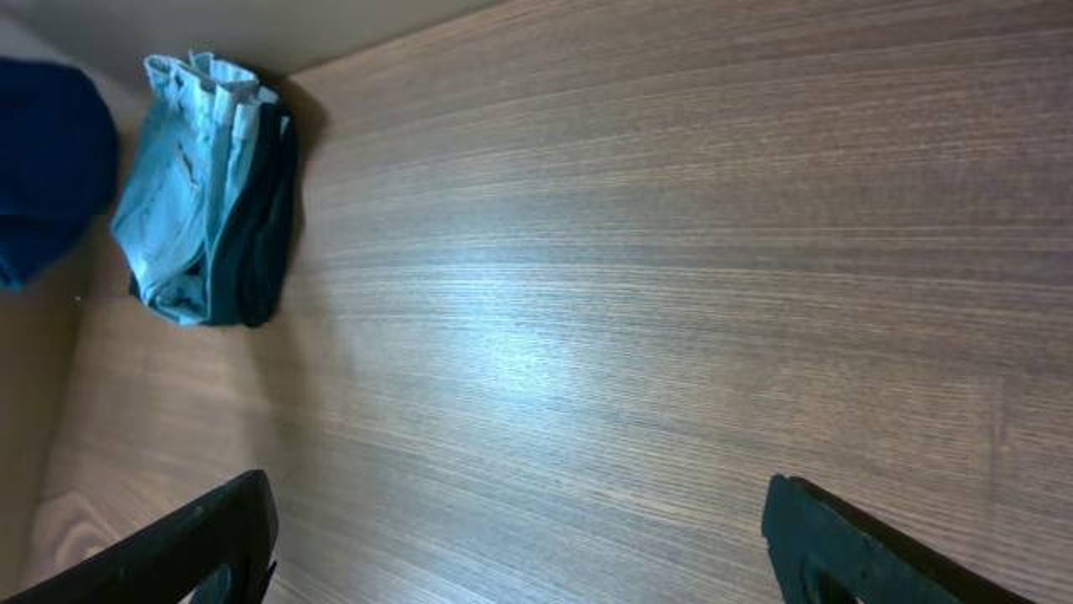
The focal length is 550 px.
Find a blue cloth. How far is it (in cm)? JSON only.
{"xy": [198, 126], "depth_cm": 56.9}
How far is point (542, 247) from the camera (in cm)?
39.3
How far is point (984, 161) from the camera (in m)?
0.262
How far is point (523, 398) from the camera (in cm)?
37.7
